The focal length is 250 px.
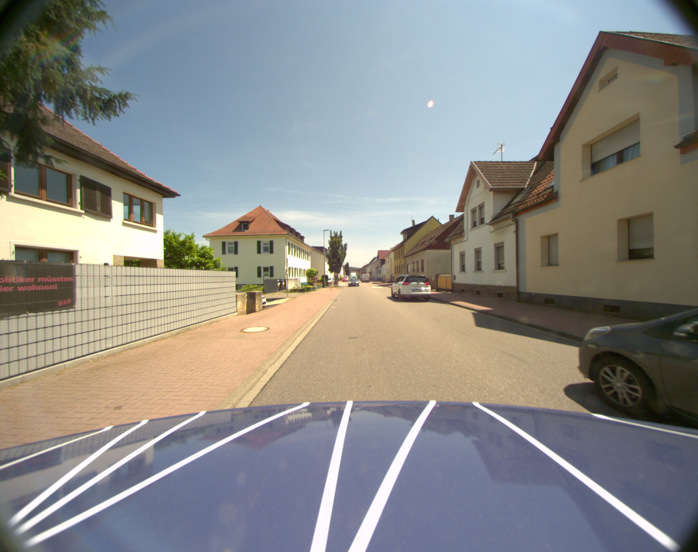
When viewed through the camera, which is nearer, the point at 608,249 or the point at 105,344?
the point at 105,344

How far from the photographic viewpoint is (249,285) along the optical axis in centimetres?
2817

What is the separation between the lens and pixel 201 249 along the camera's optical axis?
16559 millimetres

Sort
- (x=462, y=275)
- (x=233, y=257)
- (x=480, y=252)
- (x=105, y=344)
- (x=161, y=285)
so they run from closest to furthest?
(x=105, y=344)
(x=161, y=285)
(x=480, y=252)
(x=462, y=275)
(x=233, y=257)

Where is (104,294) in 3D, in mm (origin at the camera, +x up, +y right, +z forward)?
(-299, -4747, 4723)

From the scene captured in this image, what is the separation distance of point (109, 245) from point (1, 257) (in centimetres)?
307

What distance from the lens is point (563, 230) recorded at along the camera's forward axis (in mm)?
9652

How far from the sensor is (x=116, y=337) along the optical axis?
4.93m

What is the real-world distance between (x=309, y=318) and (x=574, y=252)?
1037 cm

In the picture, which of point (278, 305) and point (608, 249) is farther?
point (278, 305)

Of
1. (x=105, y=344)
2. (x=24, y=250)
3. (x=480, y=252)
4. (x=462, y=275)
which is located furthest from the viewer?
(x=462, y=275)

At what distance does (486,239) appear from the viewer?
15.6 metres

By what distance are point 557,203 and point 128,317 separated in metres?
14.4

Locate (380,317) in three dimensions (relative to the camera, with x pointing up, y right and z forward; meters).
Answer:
(-1.55, 1.20, 9.74)

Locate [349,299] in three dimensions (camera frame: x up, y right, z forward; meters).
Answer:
(-1.52, -0.05, 18.31)

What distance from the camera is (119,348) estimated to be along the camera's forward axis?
5.00 meters

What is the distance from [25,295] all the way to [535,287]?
15.2 metres

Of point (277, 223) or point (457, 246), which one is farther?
point (277, 223)

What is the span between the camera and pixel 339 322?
29.5 ft

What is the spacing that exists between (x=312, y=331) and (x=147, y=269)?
10.1 m

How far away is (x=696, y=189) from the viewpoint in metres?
5.89

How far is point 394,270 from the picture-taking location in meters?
57.0

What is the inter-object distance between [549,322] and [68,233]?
16.4 metres
